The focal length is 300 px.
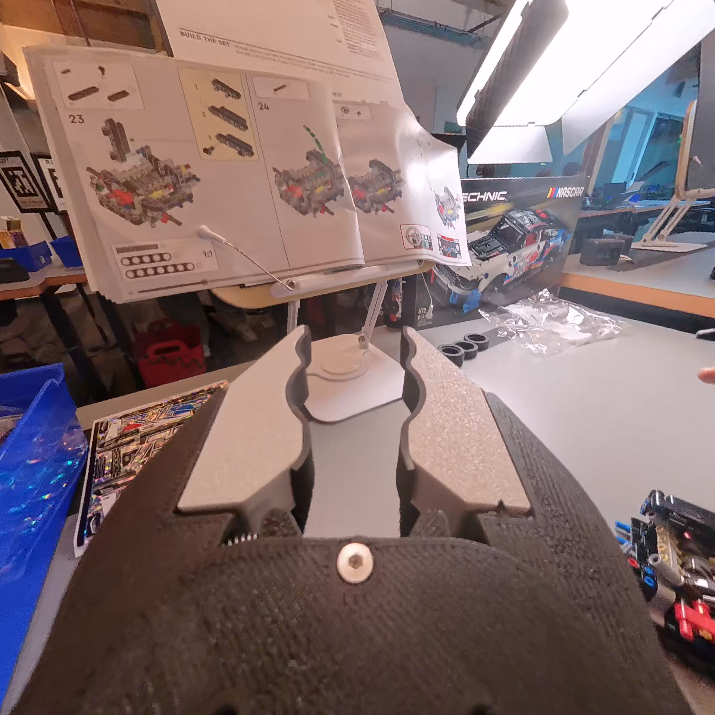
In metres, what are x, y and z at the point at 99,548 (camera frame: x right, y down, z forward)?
(-0.047, 0.035, 0.055)

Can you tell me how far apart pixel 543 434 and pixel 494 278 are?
0.38 metres

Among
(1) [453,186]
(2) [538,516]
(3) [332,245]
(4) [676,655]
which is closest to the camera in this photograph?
(2) [538,516]

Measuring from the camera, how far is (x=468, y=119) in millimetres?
542

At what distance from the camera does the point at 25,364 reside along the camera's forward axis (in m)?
1.90

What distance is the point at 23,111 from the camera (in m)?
3.86

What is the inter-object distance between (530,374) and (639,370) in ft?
0.53

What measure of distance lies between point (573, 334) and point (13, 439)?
0.71 meters

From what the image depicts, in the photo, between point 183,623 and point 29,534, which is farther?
point 29,534

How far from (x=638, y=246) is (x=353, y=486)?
1.30 m

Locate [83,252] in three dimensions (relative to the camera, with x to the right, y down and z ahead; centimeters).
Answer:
(-23.6, -9.0, 25.9)

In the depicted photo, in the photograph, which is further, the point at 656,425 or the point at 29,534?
the point at 656,425

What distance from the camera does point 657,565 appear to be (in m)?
0.19

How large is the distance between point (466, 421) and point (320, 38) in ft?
1.57

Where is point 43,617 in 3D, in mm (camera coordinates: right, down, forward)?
(-211, 175, 202)

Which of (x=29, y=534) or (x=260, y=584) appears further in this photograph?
(x=29, y=534)

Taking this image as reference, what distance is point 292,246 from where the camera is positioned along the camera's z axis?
31.6 centimetres

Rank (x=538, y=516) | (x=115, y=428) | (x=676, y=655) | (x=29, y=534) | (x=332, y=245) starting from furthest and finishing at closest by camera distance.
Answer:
(x=115, y=428) → (x=332, y=245) → (x=29, y=534) → (x=676, y=655) → (x=538, y=516)

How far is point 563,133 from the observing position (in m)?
0.58

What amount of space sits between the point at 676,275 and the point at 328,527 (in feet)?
2.94

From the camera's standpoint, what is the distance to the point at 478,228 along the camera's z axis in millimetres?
550

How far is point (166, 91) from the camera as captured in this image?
262 millimetres

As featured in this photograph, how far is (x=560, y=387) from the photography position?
1.372 ft
